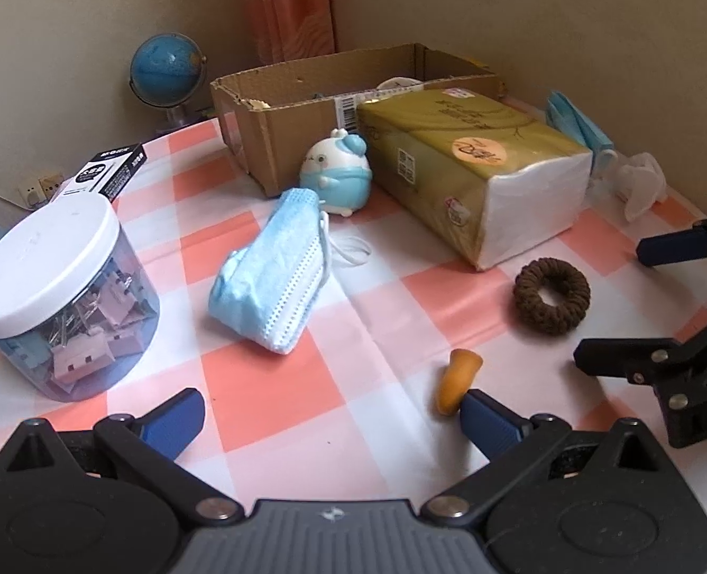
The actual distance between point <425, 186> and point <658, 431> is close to 181 mm.
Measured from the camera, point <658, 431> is 129 mm away.
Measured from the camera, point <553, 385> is 157 mm away.
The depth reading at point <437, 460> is 139 mm.
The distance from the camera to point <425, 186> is 221 mm.
